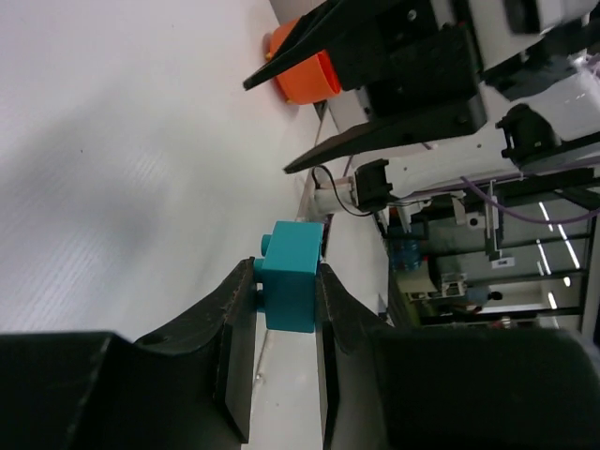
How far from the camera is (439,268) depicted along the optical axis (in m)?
4.87

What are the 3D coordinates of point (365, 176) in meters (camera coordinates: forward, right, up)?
(0.668, 0.112, 0.089)

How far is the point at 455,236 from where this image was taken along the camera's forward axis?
15.116 feet

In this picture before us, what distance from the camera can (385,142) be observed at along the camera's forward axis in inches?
9.57

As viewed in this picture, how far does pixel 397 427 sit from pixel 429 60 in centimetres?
23.0

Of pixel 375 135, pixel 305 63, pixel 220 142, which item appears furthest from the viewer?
pixel 305 63

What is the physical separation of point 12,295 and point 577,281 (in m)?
5.41

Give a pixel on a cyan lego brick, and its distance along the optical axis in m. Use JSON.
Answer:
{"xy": [291, 276], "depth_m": 0.129}

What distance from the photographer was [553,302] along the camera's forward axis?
445.9 cm

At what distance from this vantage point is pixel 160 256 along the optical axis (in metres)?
0.35

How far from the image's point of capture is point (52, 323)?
0.816 feet

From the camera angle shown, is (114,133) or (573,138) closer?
(114,133)

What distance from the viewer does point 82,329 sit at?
26.7 centimetres

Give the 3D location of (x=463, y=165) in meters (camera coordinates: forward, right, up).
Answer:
(0.569, 0.249, 0.093)

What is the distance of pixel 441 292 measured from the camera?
4.80 metres

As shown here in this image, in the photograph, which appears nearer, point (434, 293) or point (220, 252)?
point (220, 252)

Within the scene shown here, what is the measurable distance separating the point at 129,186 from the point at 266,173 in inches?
10.65

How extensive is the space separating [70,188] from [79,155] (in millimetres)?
30
